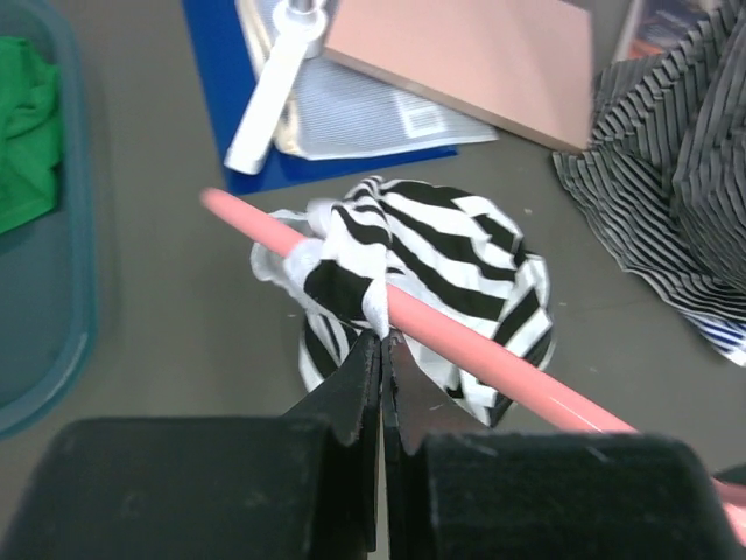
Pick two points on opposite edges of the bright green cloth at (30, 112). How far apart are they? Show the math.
True size ~ 15.1 cm
Edges: (30, 44), (30, 219)
Apparent size = 219 - 44 = 175 px
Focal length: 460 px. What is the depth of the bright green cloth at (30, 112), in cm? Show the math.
Depth = focal length * true size / apparent size = 460 * 15.1 / 175 = 39.7 cm
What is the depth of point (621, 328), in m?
0.478
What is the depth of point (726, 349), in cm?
46.4
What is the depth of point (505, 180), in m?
0.502
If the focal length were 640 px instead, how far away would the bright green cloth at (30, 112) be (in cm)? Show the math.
Depth = focal length * true size / apparent size = 640 * 15.1 / 175 = 55.2 cm
